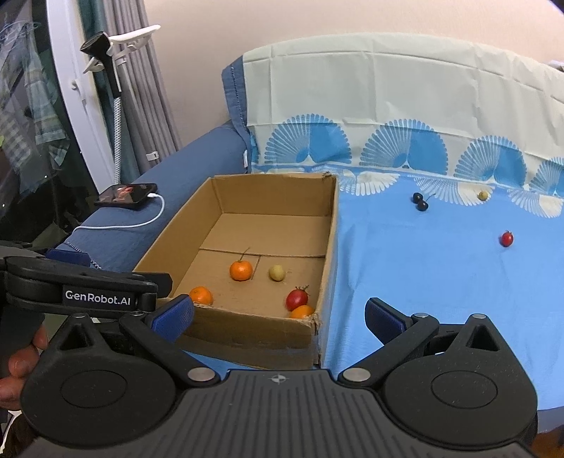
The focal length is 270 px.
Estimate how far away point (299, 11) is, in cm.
65.4
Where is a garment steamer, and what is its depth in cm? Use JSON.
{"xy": [100, 47], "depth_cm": 52.9}
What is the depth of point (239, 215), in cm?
61.8
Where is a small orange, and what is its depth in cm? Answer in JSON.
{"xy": [200, 295], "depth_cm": 40.2}
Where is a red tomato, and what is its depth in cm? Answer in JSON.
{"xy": [298, 296], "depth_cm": 38.3}
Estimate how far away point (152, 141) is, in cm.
91.8
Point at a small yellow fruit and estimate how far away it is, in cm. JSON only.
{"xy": [277, 272], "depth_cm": 44.4}
